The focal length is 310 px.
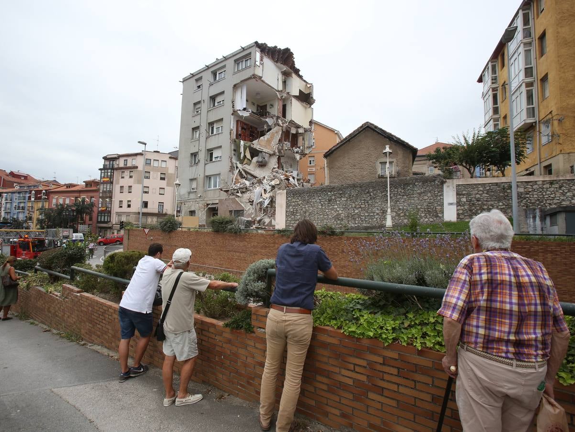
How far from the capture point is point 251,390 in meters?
3.46

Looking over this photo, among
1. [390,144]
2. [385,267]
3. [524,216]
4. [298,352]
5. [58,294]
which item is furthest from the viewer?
[390,144]

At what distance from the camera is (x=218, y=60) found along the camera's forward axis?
3501 cm

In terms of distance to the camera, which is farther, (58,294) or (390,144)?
(390,144)

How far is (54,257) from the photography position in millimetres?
8323

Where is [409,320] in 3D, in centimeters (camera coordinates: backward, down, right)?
(-274, 91, 107)

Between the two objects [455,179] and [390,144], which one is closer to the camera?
[455,179]

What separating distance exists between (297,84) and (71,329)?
36626 millimetres

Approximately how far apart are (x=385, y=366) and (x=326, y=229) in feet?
37.7

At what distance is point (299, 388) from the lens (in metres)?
2.80

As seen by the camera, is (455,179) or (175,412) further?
(455,179)

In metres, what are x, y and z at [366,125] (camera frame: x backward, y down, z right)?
(-24.62, -7.15, 6.19)

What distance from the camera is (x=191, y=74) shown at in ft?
123

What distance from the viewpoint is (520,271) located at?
1937 millimetres

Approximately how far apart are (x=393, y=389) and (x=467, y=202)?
1612cm

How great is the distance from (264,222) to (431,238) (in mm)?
16619

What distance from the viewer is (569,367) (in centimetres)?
206

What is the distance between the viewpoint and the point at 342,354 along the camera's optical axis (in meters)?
2.89

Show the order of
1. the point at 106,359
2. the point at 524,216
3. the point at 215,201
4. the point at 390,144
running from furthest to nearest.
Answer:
the point at 215,201, the point at 390,144, the point at 524,216, the point at 106,359

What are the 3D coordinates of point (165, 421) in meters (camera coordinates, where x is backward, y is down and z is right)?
(-3.15, 2.12, -1.27)

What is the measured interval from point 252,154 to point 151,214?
103ft

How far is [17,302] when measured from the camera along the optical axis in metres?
9.01

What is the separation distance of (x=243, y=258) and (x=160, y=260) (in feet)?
42.7
